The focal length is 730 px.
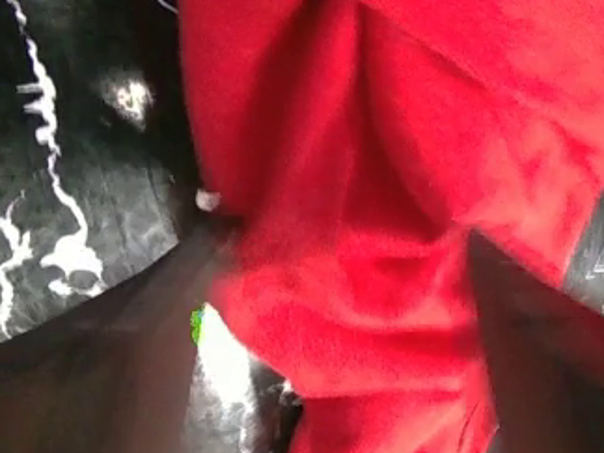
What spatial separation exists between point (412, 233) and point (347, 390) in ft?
0.186

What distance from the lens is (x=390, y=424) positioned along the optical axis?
20.7 centimetres

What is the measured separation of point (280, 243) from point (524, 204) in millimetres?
60

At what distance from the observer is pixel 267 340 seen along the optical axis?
179 mm

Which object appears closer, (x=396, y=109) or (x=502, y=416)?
(x=502, y=416)

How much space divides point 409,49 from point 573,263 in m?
0.162

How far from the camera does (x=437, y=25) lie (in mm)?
116

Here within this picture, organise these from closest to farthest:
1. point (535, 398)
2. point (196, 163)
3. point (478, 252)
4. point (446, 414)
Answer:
1. point (535, 398)
2. point (478, 252)
3. point (196, 163)
4. point (446, 414)

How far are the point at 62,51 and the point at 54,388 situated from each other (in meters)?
0.082

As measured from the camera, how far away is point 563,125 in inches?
5.97

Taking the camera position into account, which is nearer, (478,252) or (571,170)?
(478,252)

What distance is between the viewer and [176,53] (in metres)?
0.141

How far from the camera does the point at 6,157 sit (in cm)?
13.7

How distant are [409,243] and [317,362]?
0.149 feet

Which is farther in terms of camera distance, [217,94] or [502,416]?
[217,94]

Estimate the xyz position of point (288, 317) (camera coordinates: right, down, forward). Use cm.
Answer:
(-0.3, 2.1, 17.2)

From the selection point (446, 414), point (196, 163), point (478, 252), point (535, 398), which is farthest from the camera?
point (446, 414)

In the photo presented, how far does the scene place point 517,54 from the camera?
0.408ft

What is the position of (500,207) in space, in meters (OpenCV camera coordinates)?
(0.044, -0.004, 0.158)

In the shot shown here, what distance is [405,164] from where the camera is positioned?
144 millimetres

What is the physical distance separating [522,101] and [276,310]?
0.237ft

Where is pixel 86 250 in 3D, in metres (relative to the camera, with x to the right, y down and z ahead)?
(-0.045, 0.005, 0.158)

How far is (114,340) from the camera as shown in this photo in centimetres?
8.7
